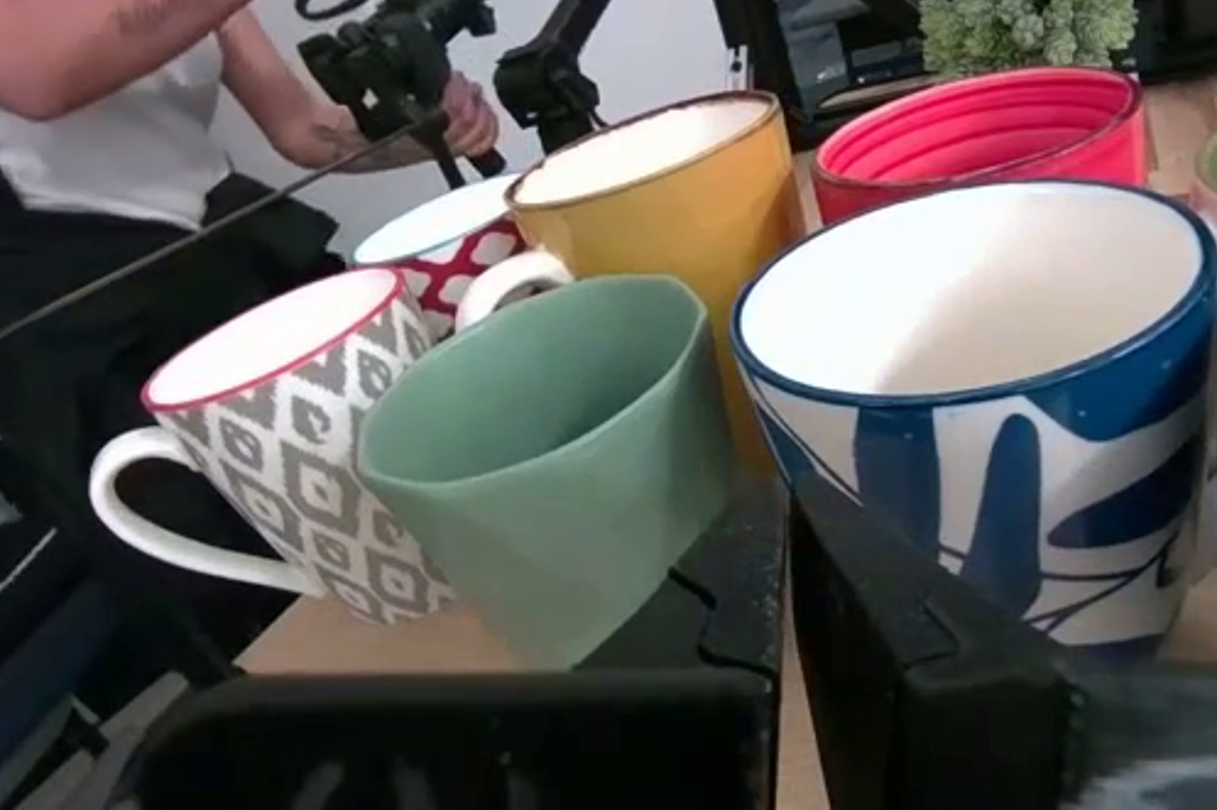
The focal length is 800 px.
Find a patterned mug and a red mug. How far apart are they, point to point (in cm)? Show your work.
Patterned mug: at (265, 392), depth: about 21.7 cm
Red mug: at (1049, 121), depth: about 23.7 cm
Gap across the image: about 23.8 cm
Depth gap = 23.7 - 21.7 = 2.0 cm
Total distance = sqrt(gap across the image^2 + depth gap^2) = sqrt(23.8^2 + 2.0^2) = 23.9 cm
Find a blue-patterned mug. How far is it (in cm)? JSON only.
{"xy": [973, 334], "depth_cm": 18.2}
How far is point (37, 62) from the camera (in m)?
0.589
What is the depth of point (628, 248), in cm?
21.9
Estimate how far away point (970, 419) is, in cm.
11.4
